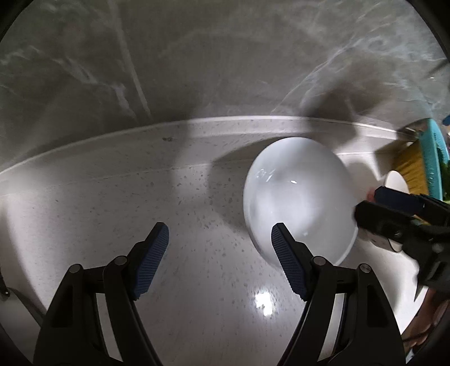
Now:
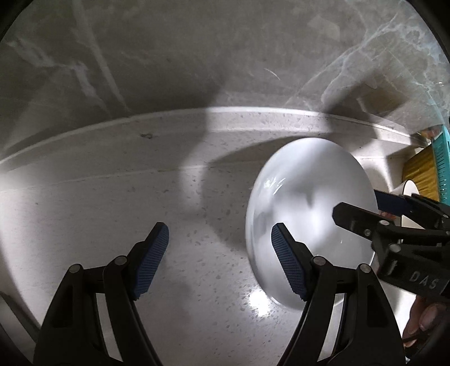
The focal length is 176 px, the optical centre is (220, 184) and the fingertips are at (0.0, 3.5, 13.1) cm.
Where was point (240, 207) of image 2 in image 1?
[240, 196]
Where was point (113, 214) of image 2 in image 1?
[133, 206]
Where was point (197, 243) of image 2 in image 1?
[206, 226]
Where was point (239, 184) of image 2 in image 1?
[238, 177]
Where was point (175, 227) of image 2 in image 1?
[187, 213]
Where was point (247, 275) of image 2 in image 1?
[249, 253]
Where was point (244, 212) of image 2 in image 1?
[242, 200]
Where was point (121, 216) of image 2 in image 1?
[141, 206]
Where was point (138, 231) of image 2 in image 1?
[156, 217]
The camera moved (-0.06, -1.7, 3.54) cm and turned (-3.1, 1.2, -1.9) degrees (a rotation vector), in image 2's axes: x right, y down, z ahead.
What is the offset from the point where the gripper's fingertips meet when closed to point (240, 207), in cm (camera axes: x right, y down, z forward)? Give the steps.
Match in image 1: (240, 196)
Lens distortion: small
With the camera's turn undone = (240, 196) rotated by (3.1, -1.2, 1.9) degrees = (236, 187)
Disparity in y = 187 - 207 = -20 px
Pixels from centre = 187 - 184 = 3 px
Depth = (focal length * move down - pixels from centre * move ahead) / disparity = (176 * (-1.7) - 3 * 3.54) / (-20) = (-299.2 - 10.62) / (-20) = -309.82 / (-20) = 15.5 cm
Right of the camera = (x - centre x) * depth / focal length = (240 - 220) * 15.5 / 176 = 1.8 cm
Down from the camera = (y - centre y) * depth / focal length = (207 - 184) * 15.5 / 176 = 2.0 cm
From the fingertips = (right, down, depth) - fingertips = (1.8, 2.0, 15.5) - (0.0, 3.5, 13.1) = (1.8, -1.5, 2.4) cm
Would closing now pinch that exact spot? no
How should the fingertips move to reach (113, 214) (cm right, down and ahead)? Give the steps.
Match in image 1: (133, 206)
Lens distortion: too large to triangulate
Depth ~ 13.7 cm
Right of the camera ~ -9.8 cm
Down from the camera ~ 2.7 cm
From the fingertips = (right, down, depth) - fingertips = (-9.8, 2.7, 13.7) - (0.0, 3.5, 13.1) = (-9.8, -0.8, 0.6) cm
Would closing now pinch that exact spot? no
